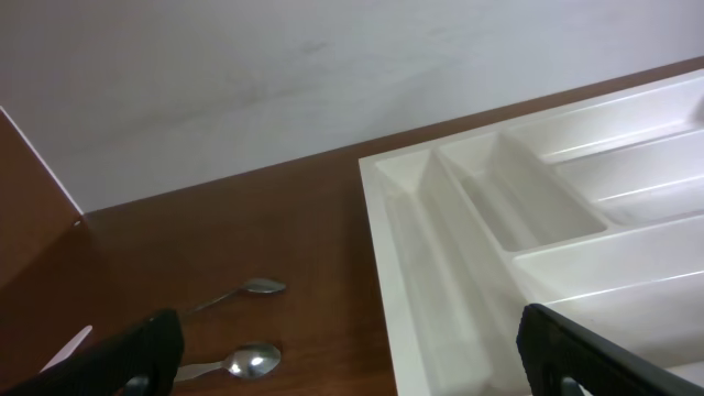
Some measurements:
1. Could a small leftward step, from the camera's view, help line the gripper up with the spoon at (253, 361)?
Yes.
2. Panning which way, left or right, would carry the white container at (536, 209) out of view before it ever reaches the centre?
Left.
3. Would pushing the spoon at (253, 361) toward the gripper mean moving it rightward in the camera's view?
Yes.
